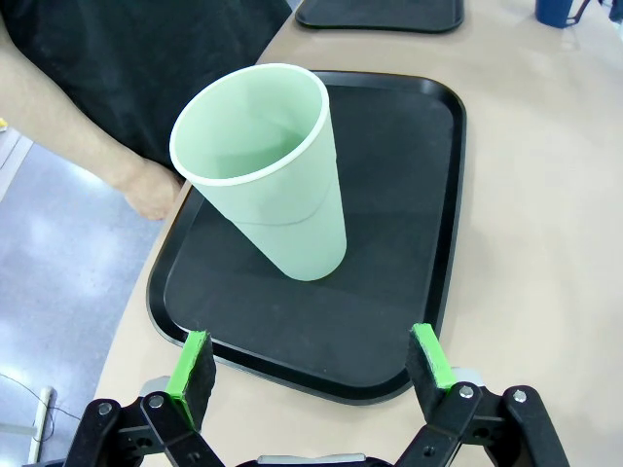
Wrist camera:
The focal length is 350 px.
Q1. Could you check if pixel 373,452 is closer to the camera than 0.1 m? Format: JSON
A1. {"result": false}

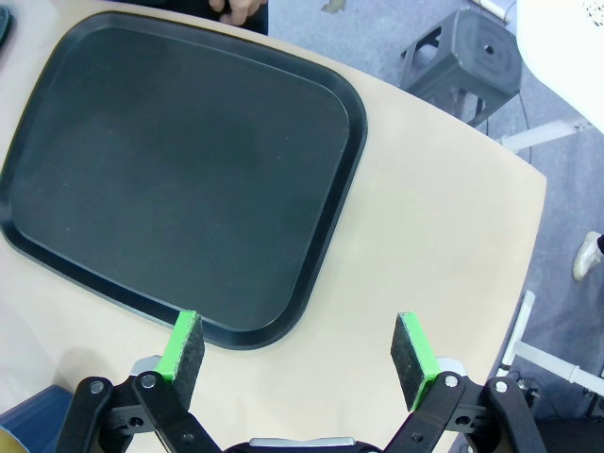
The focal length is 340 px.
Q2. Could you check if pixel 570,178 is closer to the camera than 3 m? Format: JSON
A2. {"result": true}

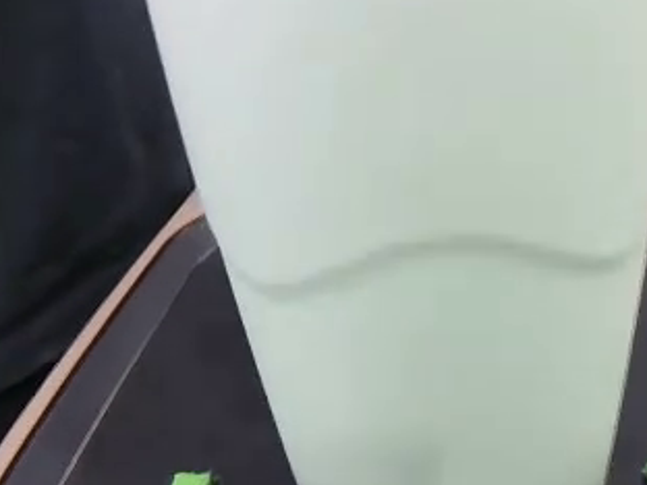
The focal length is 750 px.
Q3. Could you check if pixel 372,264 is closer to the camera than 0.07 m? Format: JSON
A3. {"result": false}

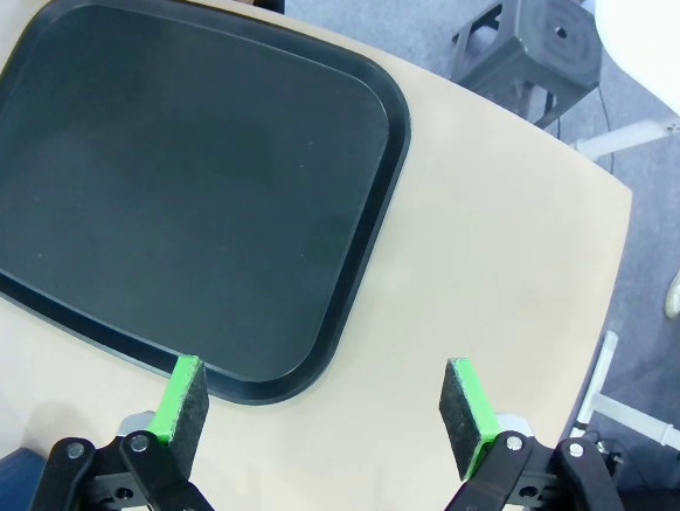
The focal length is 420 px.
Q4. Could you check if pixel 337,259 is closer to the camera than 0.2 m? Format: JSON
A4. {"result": false}

